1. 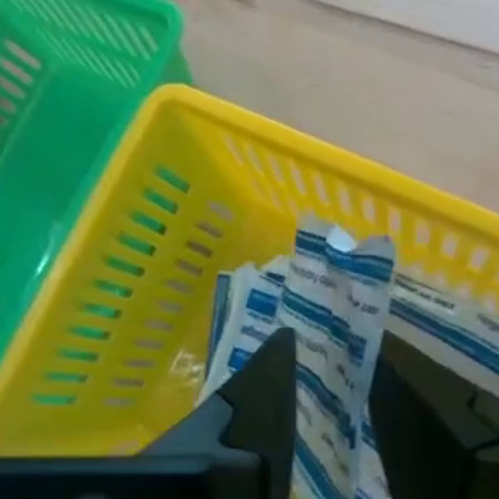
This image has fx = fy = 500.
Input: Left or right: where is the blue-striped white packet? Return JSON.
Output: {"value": "right"}
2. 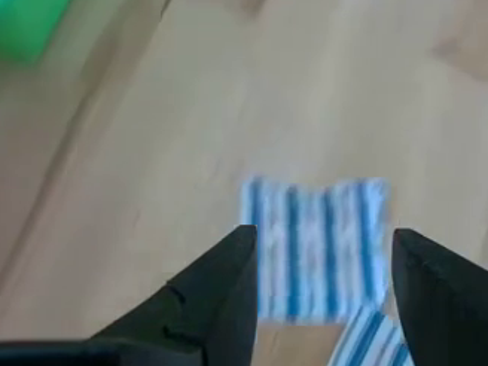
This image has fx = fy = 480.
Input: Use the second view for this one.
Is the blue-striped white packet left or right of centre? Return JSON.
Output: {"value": "right"}
